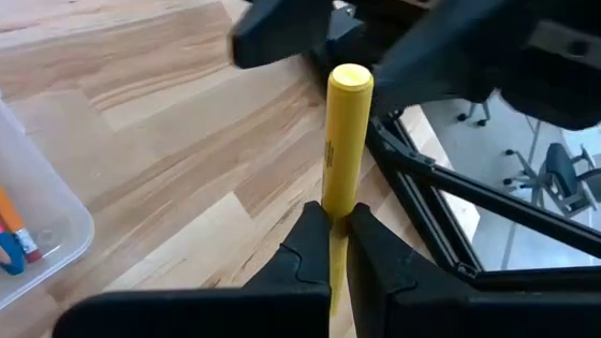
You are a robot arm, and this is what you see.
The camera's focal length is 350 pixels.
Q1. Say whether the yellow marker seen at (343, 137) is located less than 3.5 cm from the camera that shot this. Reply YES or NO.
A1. NO

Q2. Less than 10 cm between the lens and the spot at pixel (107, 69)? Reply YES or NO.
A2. NO

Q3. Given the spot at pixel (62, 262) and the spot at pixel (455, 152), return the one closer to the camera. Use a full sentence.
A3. Between the spot at pixel (62, 262) and the spot at pixel (455, 152), the one closer to the camera is the spot at pixel (62, 262).

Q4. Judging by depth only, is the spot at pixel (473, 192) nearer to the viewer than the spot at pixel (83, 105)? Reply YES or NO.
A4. NO

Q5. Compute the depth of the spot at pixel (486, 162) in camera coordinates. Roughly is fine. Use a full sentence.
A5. The spot at pixel (486, 162) is at a depth of 292 cm.

